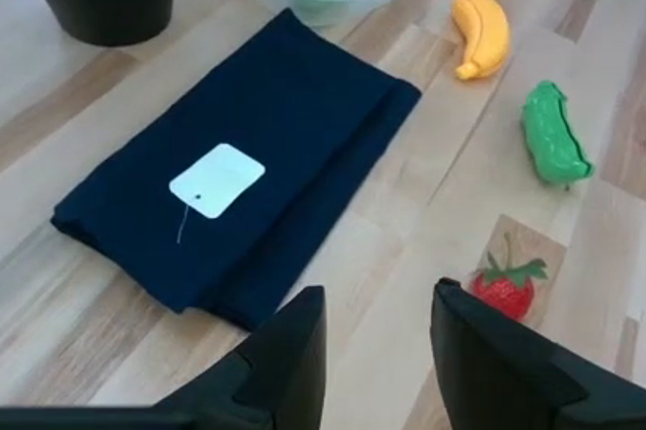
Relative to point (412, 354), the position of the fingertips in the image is higher.
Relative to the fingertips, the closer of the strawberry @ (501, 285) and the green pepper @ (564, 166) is the strawberry.
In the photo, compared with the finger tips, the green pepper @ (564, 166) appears higher.
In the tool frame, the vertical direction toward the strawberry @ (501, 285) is down.
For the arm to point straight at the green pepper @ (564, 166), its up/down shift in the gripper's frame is 1.0 inches down.
